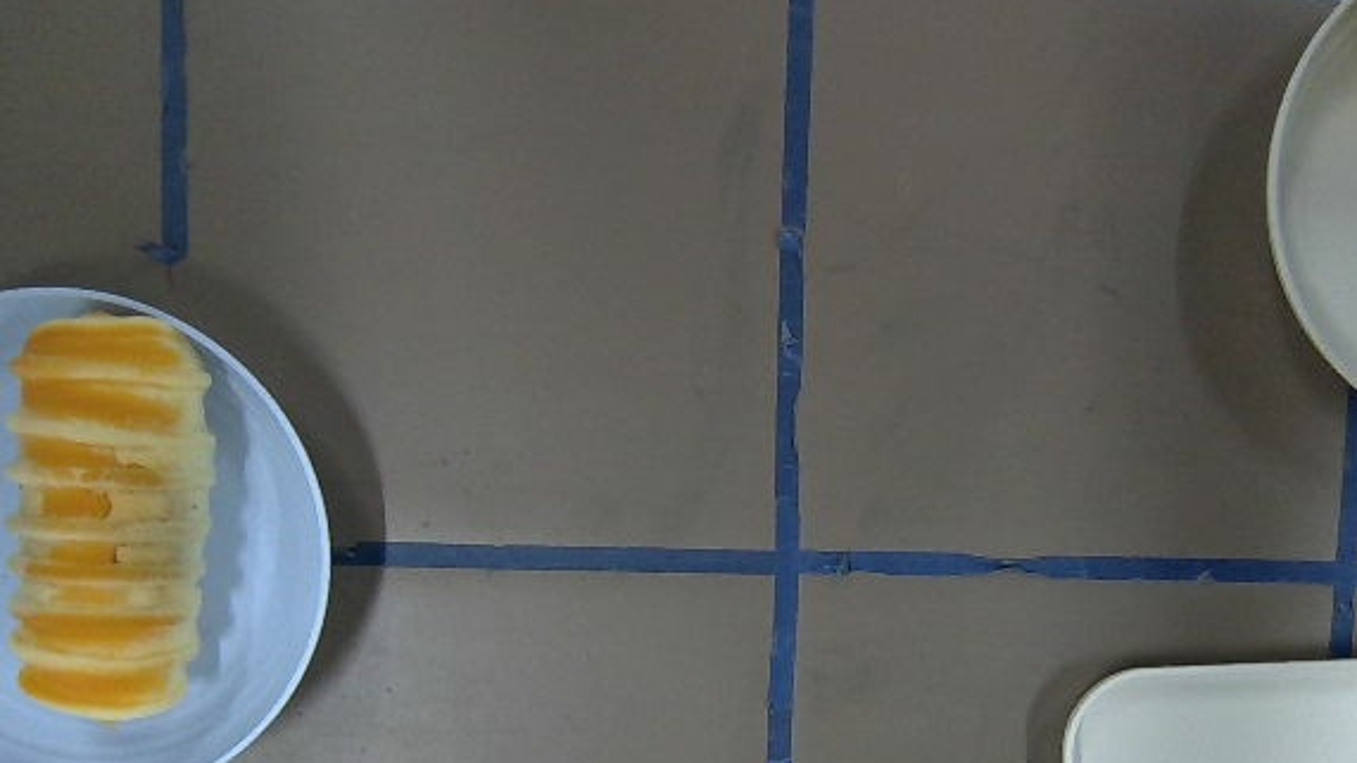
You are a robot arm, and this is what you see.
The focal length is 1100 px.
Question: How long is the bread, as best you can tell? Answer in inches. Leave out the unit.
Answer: 5.9

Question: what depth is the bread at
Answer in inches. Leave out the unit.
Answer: 15.6

